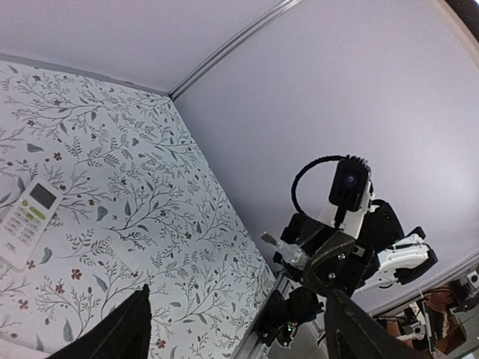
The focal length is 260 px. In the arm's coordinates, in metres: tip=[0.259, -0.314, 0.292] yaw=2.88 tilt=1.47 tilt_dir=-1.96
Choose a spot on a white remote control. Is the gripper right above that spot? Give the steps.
White remote control: at (24, 224)
Spot straight below the gripper: (49, 346)
Offset right in the image ≈ -0.101 m
Offset up in the image ≈ 0.118 m
Image right, in the arm's axes = (cos(yaw), sin(yaw)) = (cos(2.88), sin(2.88)) = (-0.966, 0.259)
Image up, in the arm's axes = (-sin(yaw), cos(yaw)) = (-0.259, -0.966)
Move = offset right × image right + offset up × image up = -0.101 × (-0.966, 0.259) + 0.118 × (-0.259, -0.966) = (0.067, -0.140) m
New position = tip + move = (0.259, -0.314) + (0.067, -0.140) = (0.326, -0.454) m
Length of the move = √(0.067² + (-0.140)²) = 0.155 m
Lined up (within 0.02 m)? 0.155 ≥ 0.02, so no
